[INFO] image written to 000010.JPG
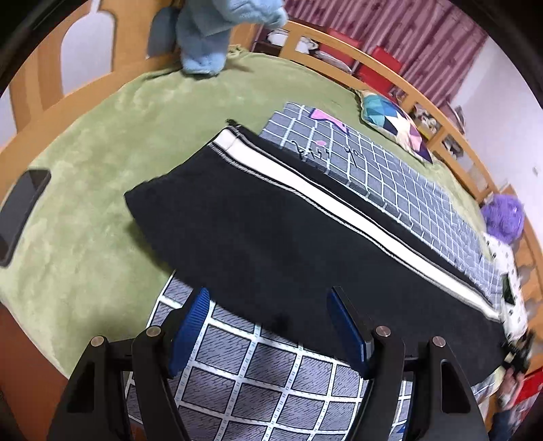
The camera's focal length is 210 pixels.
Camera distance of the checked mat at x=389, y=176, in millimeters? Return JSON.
{"estimate_mm": 404}

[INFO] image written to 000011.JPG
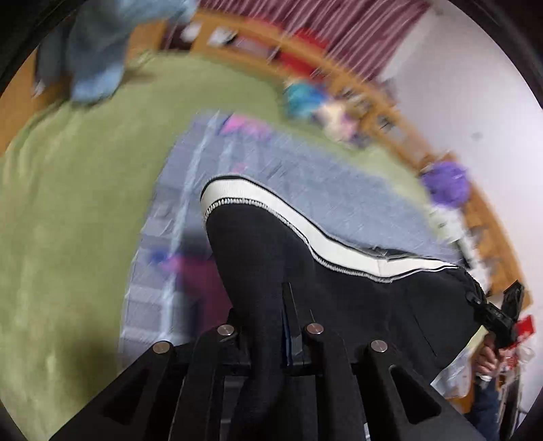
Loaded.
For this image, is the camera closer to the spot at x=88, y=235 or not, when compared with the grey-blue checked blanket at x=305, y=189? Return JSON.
{"estimate": true}

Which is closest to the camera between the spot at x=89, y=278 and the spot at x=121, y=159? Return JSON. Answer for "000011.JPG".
{"estimate": "spot at x=89, y=278"}

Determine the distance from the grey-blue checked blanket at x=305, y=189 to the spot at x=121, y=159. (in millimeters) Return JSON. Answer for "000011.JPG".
{"estimate_mm": 306}

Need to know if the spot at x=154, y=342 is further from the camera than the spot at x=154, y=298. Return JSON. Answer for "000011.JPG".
{"estimate": false}

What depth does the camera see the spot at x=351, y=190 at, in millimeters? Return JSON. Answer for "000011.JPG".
{"estimate_mm": 478}

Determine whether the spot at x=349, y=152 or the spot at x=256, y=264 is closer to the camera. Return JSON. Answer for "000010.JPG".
{"estimate": "spot at x=256, y=264"}

